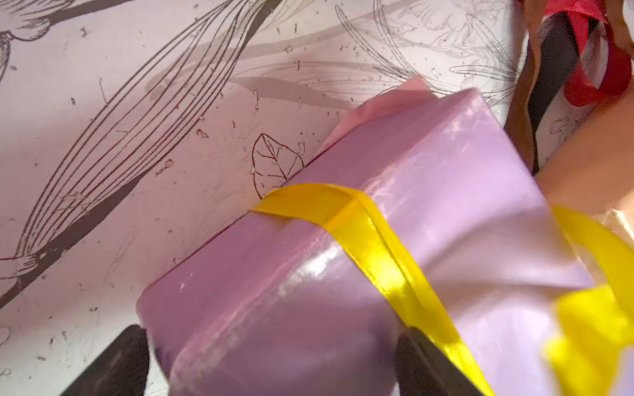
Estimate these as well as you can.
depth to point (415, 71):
20.8 centimetres
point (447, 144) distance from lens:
11.4 centimetres
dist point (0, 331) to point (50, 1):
13.1 centimetres
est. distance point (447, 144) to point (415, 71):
11.1 centimetres
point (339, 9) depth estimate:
18.8 centimetres
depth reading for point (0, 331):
11.9 centimetres
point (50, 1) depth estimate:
12.4 centimetres
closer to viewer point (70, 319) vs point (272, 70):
point (70, 319)
